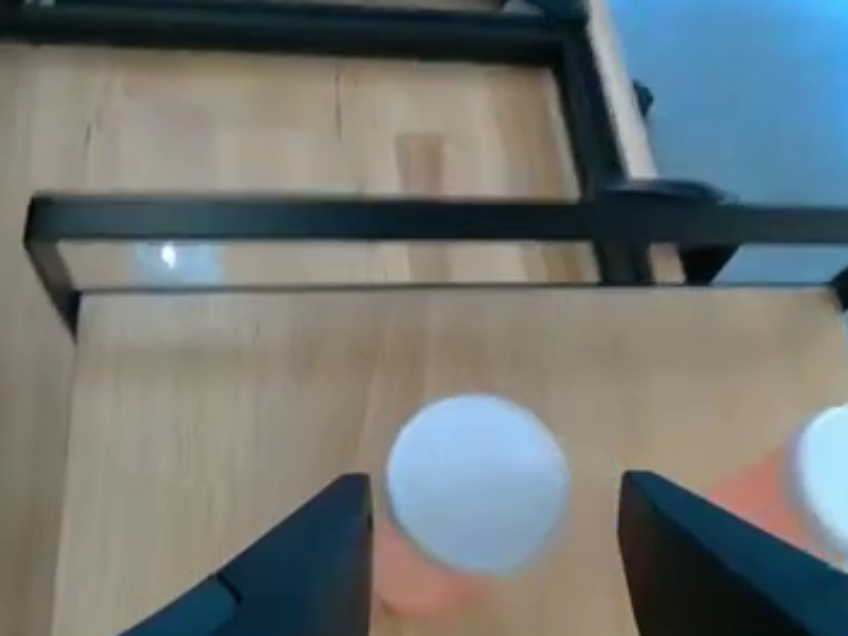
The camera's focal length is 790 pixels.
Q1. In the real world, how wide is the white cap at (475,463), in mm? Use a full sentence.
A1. The width across the white cap at (475,463) works out to 25 millimetres.

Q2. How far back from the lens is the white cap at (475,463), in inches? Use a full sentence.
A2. The camera sees the white cap at (475,463) at a depth of 4.4 inches.

